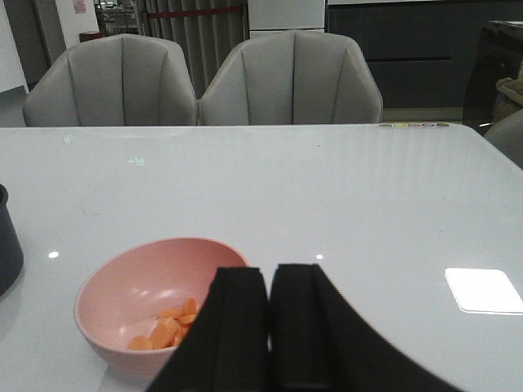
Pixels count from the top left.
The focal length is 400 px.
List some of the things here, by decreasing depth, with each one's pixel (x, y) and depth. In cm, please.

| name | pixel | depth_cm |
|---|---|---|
| gray chair | [127, 79] | 114.3 |
| gray chair | [291, 77] | 110.6 |
| white square coaster | [492, 291] | 38.5 |
| orange carrot slice | [190, 306] | 36.8 |
| orange carrot slice | [175, 313] | 36.6 |
| pink bowl | [121, 300] | 35.8 |
| orange carrot slice | [187, 319] | 35.3 |
| orange carrot slice | [161, 337] | 33.8 |
| orange carrot slice | [139, 342] | 33.3 |

